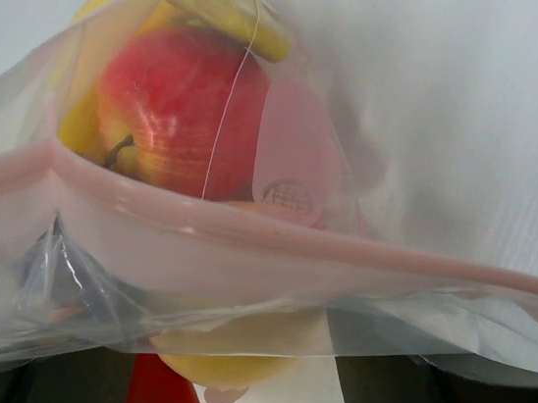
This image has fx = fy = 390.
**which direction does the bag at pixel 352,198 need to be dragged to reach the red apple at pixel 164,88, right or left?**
Left

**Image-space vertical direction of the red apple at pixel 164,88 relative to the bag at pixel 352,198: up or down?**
Up

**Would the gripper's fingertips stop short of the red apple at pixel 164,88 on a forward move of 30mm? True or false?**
True

